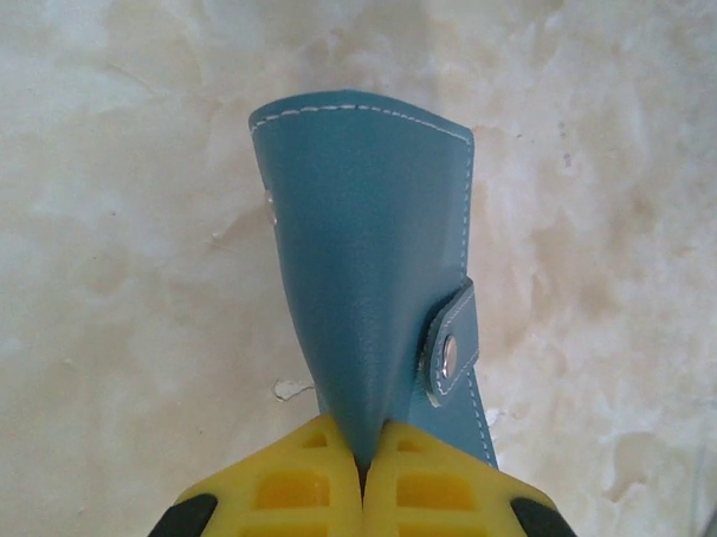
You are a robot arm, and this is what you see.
Q1. As seen in the photo, which lies farther from the camera: the spot at pixel (705, 431) or the card holder located at (367, 227)?
A1. The spot at pixel (705, 431) sits farther back.

Q2. Measure the straight-line distance from the spot at pixel (705, 431) to the card holder located at (367, 227).
A2. Straight line: 11 inches.

Q3. How far into the scene is the spot at pixel (686, 55), counting from the camera?
A3. I'd say 12 inches.

Q4. Which is nearer to the camera, would you say: the spot at pixel (380, 406) or the spot at pixel (450, 379)?
A4. Going with the spot at pixel (380, 406).

Q5. Range to the spot at pixel (669, 73)?
A5. The depth is 11 inches.

Q6. How much further from the camera does the spot at pixel (705, 62) appear to be than the spot at pixel (99, 340)?
A6. Roughly 8 inches.

Q7. What distance is there between the spot at pixel (705, 62) and the spot at pixel (669, 73)?
A7. The distance is about 2 inches.

Q8. how far away is the spot at pixel (380, 406) from the spot at pixel (99, 340)
A8. It comes to 3 inches.

